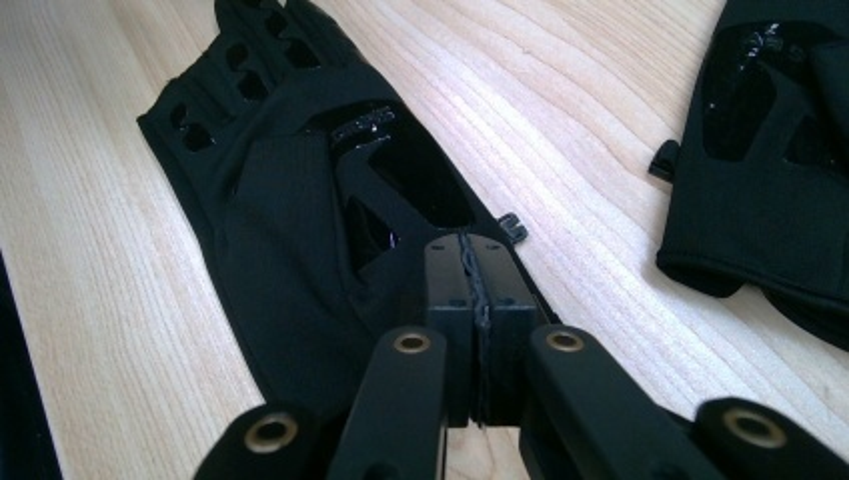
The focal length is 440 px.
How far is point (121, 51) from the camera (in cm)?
21.5
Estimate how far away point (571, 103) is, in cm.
18.4
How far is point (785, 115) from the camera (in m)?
0.16
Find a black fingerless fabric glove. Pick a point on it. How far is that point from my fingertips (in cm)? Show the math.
Where the fingertips would meet: at (458, 265), depth ≈ 11.2 cm
Black fingerless fabric glove: at (319, 185), depth ≈ 15.9 cm
Forward = object depth - fingertip depth = 15.9 - 11.2 = 4.7 cm
Right of the fingertips ≈ -4.7 cm
Down from the fingertips ≈ -2.7 cm
Total distance = √(forward² + right² + down²) = √(4.7² + (-4.7)² + (-2.7)²) = 7.2 cm
